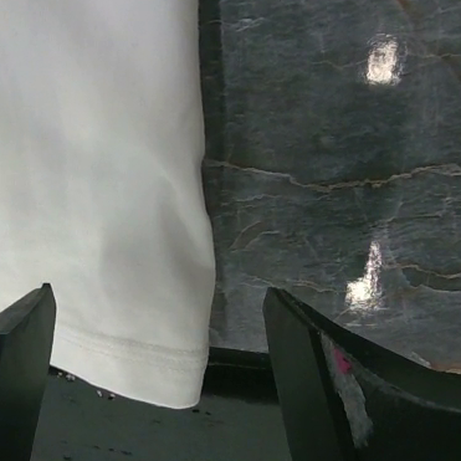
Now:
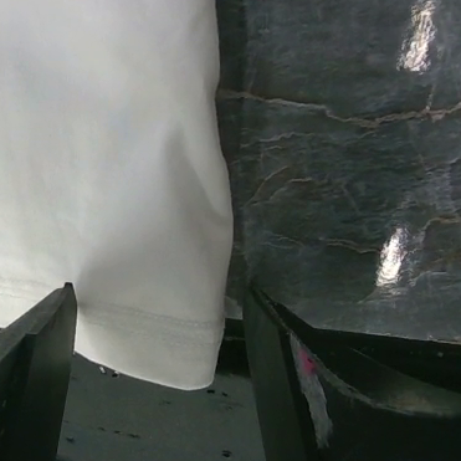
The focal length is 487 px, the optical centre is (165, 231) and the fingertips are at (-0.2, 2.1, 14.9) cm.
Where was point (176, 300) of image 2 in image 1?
[167, 332]
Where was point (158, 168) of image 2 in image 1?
[151, 220]
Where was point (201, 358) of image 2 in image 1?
[189, 381]
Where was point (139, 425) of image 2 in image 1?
[132, 443]
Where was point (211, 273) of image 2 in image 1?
[197, 308]
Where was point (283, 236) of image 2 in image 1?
[257, 278]
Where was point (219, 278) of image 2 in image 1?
[204, 312]
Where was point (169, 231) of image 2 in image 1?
[161, 272]
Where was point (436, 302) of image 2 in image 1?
[382, 332]
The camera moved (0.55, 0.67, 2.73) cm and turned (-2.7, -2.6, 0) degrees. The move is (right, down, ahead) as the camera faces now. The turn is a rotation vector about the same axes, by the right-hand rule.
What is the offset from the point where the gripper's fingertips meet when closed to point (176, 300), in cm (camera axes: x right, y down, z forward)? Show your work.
Match in image 1: (167, 332)
Lens distortion: small, but there's too little parallax to triangulate reliably
Estimated depth ≈ 14.3 cm
Right of the camera = (x - centre x) · depth / focal length = (176 - 165) · 14.3 / 487 = 0.3 cm
Down from the camera = (y - centre y) · depth / focal length = (300 - 231) · 14.3 / 487 = 2.0 cm
Offset = (right, down, depth) - fingertips = (0.3, 2.0, 14.3) - (-0.2, 2.1, 14.9) = (0.5, -0.1, -0.6) cm
Would the fingertips close on that exact spot? yes
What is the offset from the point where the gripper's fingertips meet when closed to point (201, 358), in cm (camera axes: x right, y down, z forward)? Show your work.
Match in image 1: (189, 381)
Lens distortion: small
Without the rotation = (189, 381) rotated by (2.7, 2.6, 0) degrees = (211, 357)
Parallax in x = 211 - 201 = 10 px
Pixels from centre = 211 - 165 = 46 px
Depth = (focal length · move right - pixels from centre · move ahead) / parallax = (487 · 0.55 - 46 · 2.73) / 10 = (267.85 - 125.58) / 10 = 142.27 / 10 = 14.2 cm
Right of the camera = (x - centre x) · depth / focal length = (201 - 165) · 14.2 / 487 = 1.0 cm
Down from the camera = (y - centre y) · depth / focal length = (358 - 231) · 14.2 / 487 = 3.7 cm
Offset = (right, down, depth) - fingertips = (1.0, 3.7, 14.2) - (-0.2, 2.1, 14.9) = (1.2, 1.6, -0.7) cm
Would the fingertips close on that exact spot? yes
